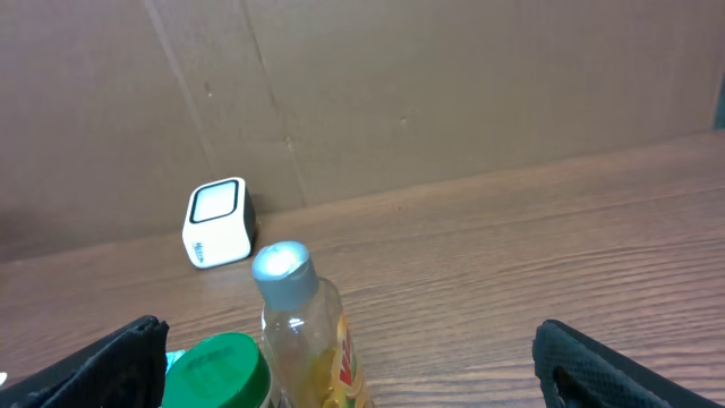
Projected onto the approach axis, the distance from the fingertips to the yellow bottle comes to 75 millimeters.
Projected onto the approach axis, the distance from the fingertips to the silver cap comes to 81 millimeters.
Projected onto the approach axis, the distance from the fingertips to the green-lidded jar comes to 93 millimeters.
